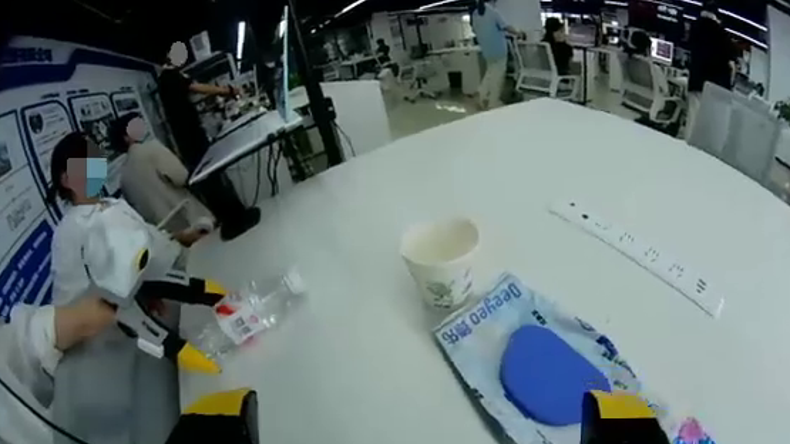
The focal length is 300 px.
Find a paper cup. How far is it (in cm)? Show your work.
Pixel: (436, 249)
Edge pixels: (439, 222), (439, 308)
Size in pixels = 308 − 222 = 86 px
Actual size ≈ 8.3 cm
Depth = focal length × actual size ÷ size in pixels = 300 × 8.3 ÷ 86 = 29.0 cm
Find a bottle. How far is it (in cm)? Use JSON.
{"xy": [252, 309], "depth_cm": 29.9}
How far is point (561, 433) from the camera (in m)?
0.18
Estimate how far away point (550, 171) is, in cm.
48.5
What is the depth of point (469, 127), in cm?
71.3
